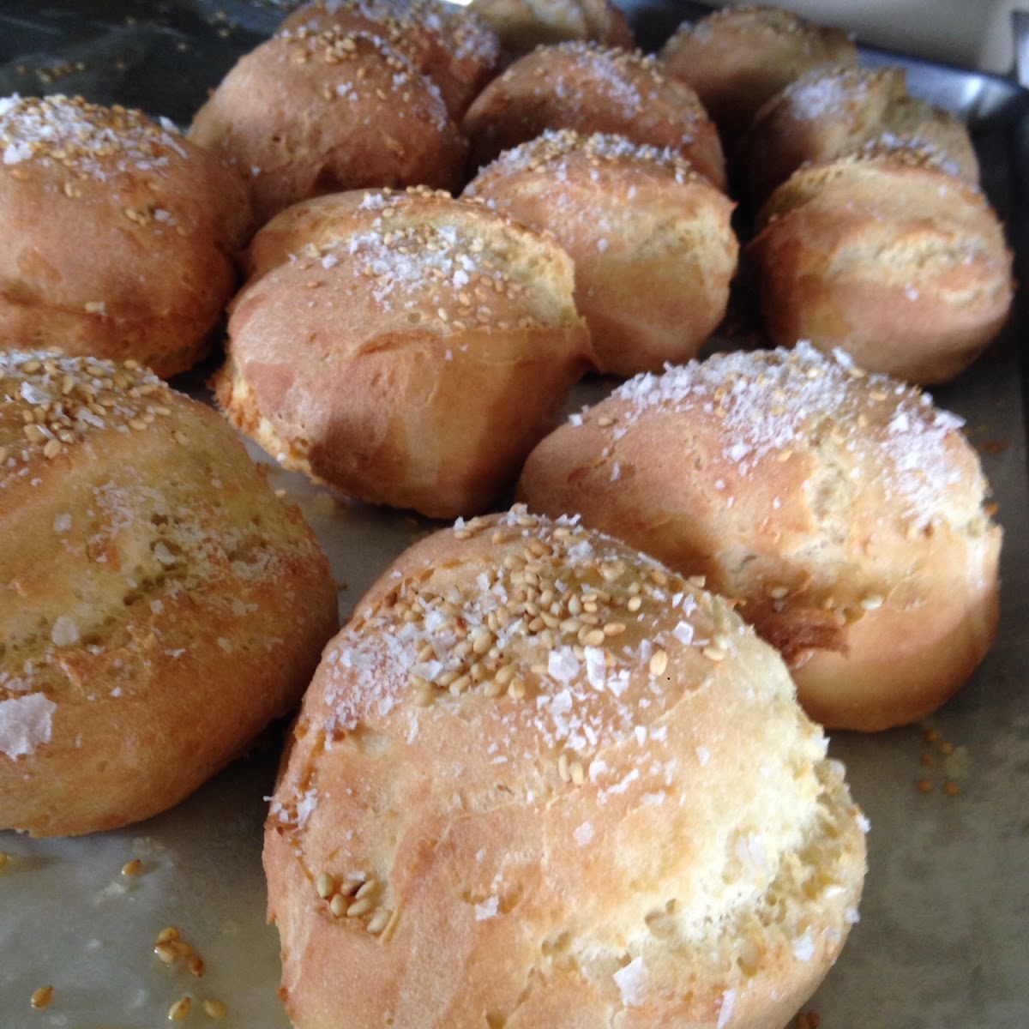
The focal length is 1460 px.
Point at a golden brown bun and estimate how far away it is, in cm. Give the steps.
Position in the image: (798, 516)
Opposite edges: (597, 406), (992, 628)
Apparent size = √((992 − 597)² + (628 − 406)²) = 453 px
Real size ≈ 6.8 cm
Distance from the camera = focal length × real size ÷ apparent size = 1460 × 6.8 ÷ 453 = 21.9 cm
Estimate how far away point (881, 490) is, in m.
0.216
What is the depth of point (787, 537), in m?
0.215
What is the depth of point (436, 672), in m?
0.182
